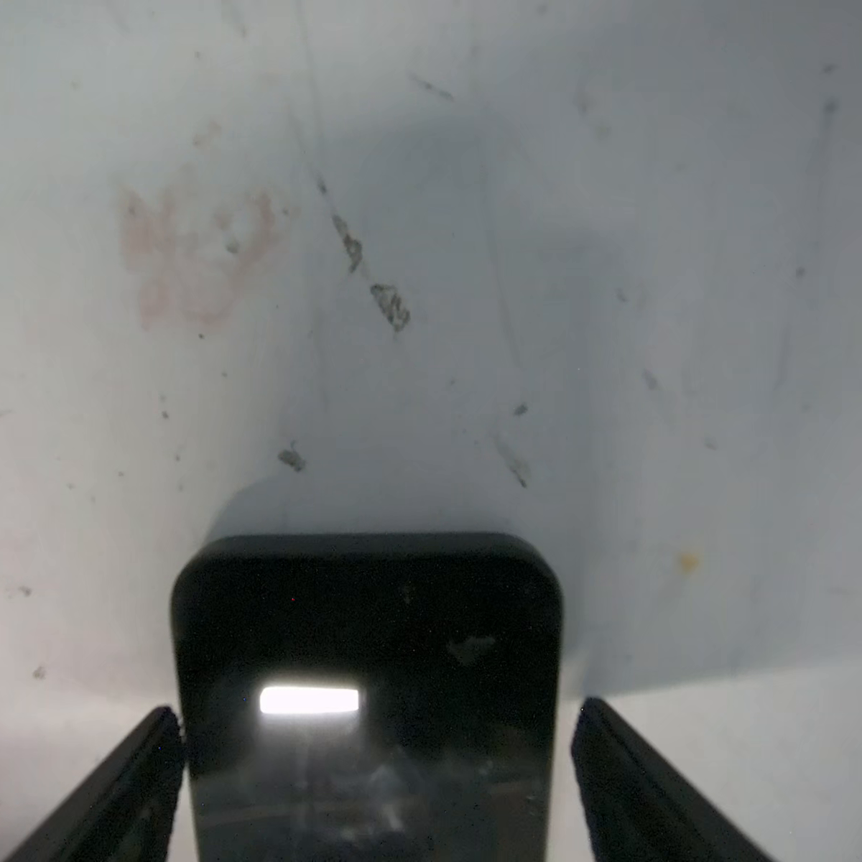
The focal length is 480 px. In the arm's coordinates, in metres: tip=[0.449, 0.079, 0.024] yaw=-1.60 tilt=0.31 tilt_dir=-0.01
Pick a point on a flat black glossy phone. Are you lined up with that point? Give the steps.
Flat black glossy phone: pixel (368, 619)
Spot straight below the gripper: (368, 723)
Offset right in the picture ≈ -0.001 m
Offset up in the picture ≈ 0.021 m
Picture right, in the arm's axes = (cos(yaw), sin(yaw)) = (cos(-1.60), sin(-1.60)) = (-0.029, -1.000)
Picture up, in the arm's axes = (-sin(yaw), cos(yaw)) = (1.000, -0.029)
Move = offset right × picture right + offset up × picture up = -0.001 × (-0.029, -1.000) + 0.021 × (1.000, -0.029) = (0.021, 0.000) m
New position = tip + move = (0.449, 0.079) + (0.021, 0.000) = (0.470, 0.079) m
Distance to move = √(0.021² + 0.000²) = 0.021 m
Lined up (within 0.02 m)? 0.021 ≥ 0.02, so no
